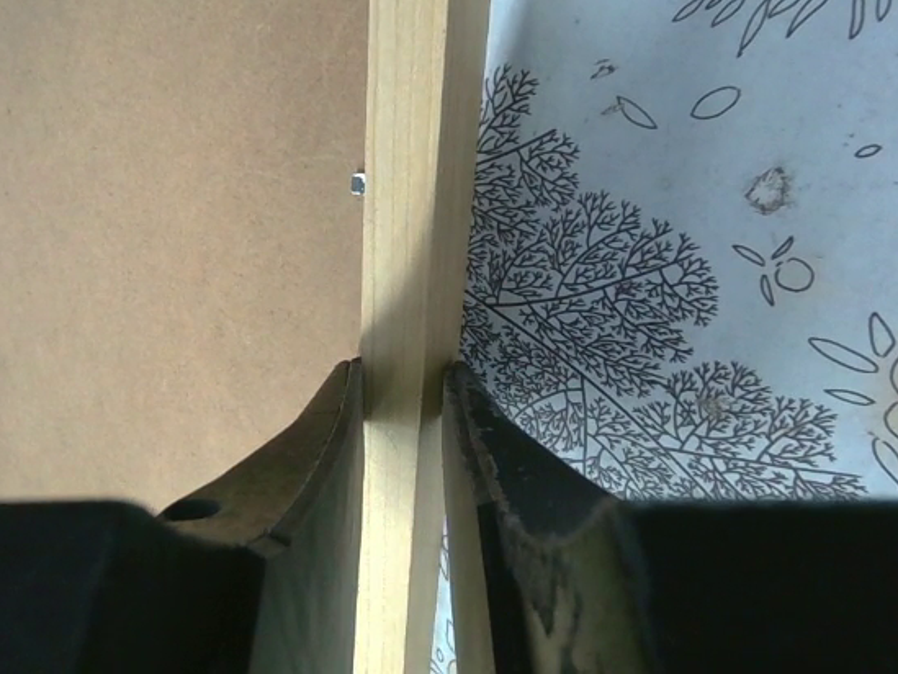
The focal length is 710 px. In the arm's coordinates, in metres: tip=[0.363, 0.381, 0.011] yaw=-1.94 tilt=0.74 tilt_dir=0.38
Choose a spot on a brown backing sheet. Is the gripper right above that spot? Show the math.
Brown backing sheet: at (38, 76)
Where the gripper would land: (423, 363)
Offset right in the image ≈ -0.114 m
Offset up in the image ≈ 0.058 m
Image right, in the arm's axes = (cos(yaw), sin(yaw)) = (cos(-1.94), sin(-1.94)) = (-0.361, -0.933)
Image up, in the arm's axes = (-sin(yaw), cos(yaw)) = (0.933, -0.361)
Move = offset right × image right + offset up × image up = -0.114 × (-0.361, -0.933) + 0.058 × (0.933, -0.361) = (0.095, 0.085) m
New position = tip + move = (0.363, 0.381) + (0.095, 0.085) = (0.458, 0.466) m
Length of the move = √(0.095² + 0.085²) = 0.127 m
Lined up (within 0.02 m)? 0.127 ≥ 0.02, so no
